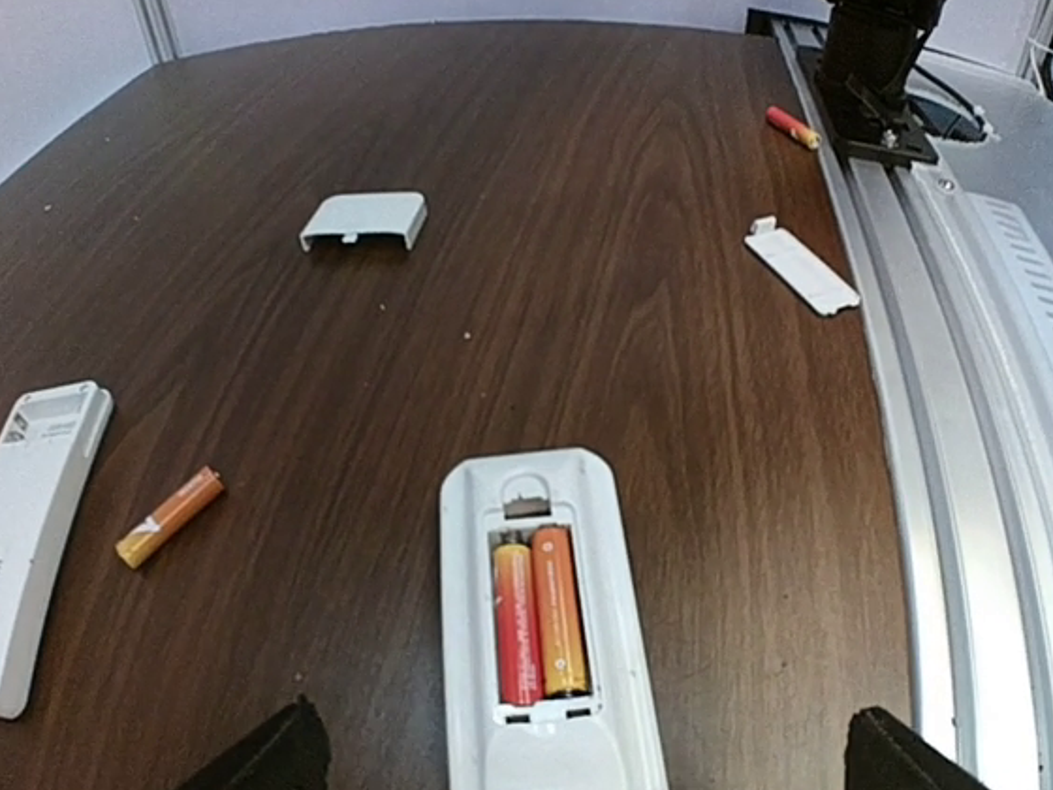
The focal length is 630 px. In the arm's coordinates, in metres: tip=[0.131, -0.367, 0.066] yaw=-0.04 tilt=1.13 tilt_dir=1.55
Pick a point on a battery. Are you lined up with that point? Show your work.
Battery: at (565, 663)
Spot straight below the gripper: (589, 780)
Offset right in the picture ≈ -0.006 m
Offset up in the picture ≈ 0.027 m
Picture right, in the arm's axes = (cos(yaw), sin(yaw)) = (cos(-0.04), sin(-0.04)) = (0.999, -0.040)
Picture up, in the arm's axes = (-sin(yaw), cos(yaw)) = (0.040, 0.999)
Move = offset right × picture right + offset up × picture up = -0.006 × (0.999, -0.040) + 0.027 × (0.040, 0.999) = (-0.005, 0.027) m
New position = tip + move = (0.131, -0.367) + (-0.005, 0.027) = (0.126, -0.340) m
Length of the move = √((-0.005)² + 0.027²) = 0.027 m
Lined up (within 0.02 m)? 0.027 ≥ 0.02, so no
